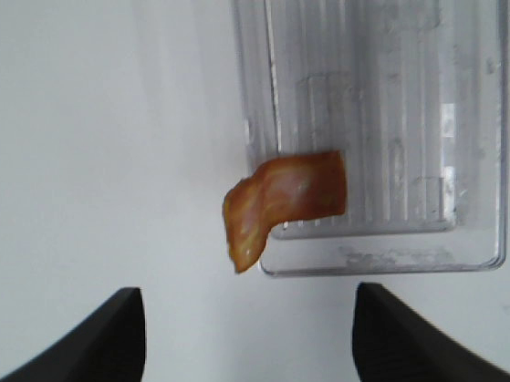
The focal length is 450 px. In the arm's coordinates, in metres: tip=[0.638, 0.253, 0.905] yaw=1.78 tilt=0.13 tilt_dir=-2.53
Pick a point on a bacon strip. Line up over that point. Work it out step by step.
Bacon strip: at (302, 187)
Going straight down, the gripper lands at: (254, 210)
Gap right in the picture ≈ 0.029 m
Gap up in the picture ≈ -0.001 m
Picture right, in the arm's axes = (cos(yaw), sin(yaw)) = (cos(1.78), sin(1.78)) = (-0.208, 0.978)
Picture up, in the arm's axes = (-sin(yaw), cos(yaw)) = (-0.978, -0.208)
Move = gap right × picture right + gap up × picture up = 0.029 × (-0.208, 0.978) + (-0.001) × (-0.978, -0.208) = (-0.005, 0.029) m
New position = tip + move = (0.638, 0.253) + (-0.005, 0.029) = (0.633, 0.282) m
Distance to move = √((-0.005)² + 0.029²) = 0.029 m
Lined up to begin with (within 0.02 m)? 0.029 ≥ 0.02, so no
